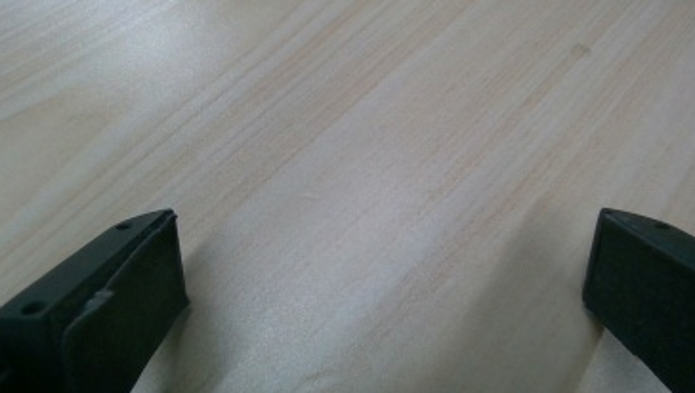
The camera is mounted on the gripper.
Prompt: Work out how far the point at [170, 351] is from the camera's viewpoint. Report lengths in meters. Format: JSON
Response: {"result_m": 0.100}

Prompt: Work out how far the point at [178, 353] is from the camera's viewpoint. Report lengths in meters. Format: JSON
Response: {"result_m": 0.099}

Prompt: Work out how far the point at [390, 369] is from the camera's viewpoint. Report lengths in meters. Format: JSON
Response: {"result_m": 0.099}

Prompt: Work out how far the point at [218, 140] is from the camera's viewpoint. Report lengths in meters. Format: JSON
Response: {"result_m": 0.124}

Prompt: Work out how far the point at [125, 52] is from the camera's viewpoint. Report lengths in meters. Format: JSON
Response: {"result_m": 0.138}

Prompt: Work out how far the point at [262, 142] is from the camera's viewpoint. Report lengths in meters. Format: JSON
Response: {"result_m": 0.124}

